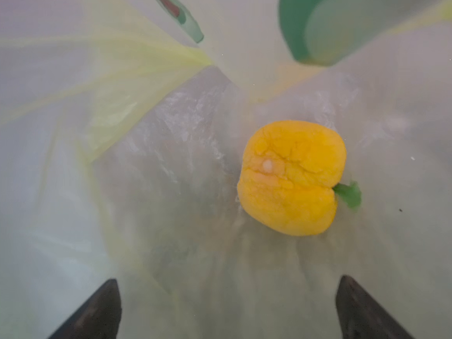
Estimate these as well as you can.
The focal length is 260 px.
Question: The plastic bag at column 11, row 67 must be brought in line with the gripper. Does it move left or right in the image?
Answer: right

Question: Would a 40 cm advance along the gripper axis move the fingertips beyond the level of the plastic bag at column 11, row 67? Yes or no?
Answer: Yes.

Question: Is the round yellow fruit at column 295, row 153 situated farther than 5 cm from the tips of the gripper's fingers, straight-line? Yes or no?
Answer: Yes.

